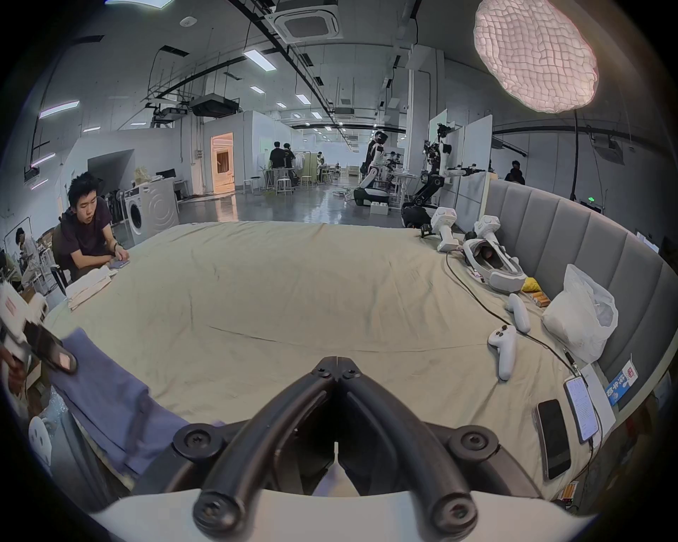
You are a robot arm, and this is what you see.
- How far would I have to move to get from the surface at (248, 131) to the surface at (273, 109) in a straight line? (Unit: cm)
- 141.6 cm
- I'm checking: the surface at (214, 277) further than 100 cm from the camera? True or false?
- false
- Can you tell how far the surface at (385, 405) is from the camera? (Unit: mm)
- 64 mm
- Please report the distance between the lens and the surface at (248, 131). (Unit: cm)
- 521.9 cm
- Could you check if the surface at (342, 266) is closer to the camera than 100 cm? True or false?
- true
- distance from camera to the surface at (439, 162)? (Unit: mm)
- 2087 mm
